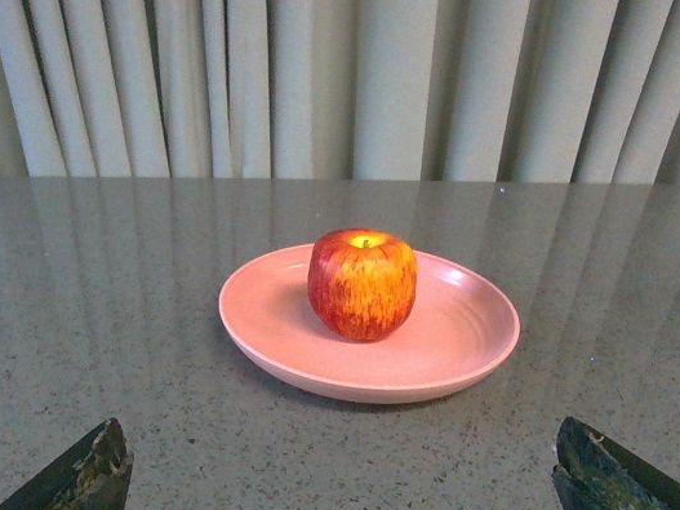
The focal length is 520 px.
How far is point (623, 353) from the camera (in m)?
0.349
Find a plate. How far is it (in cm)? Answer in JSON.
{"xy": [461, 342], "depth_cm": 33.8}
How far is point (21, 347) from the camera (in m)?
0.341
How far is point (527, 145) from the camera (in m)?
0.706
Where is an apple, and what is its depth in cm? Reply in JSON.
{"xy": [361, 284], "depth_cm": 30.8}
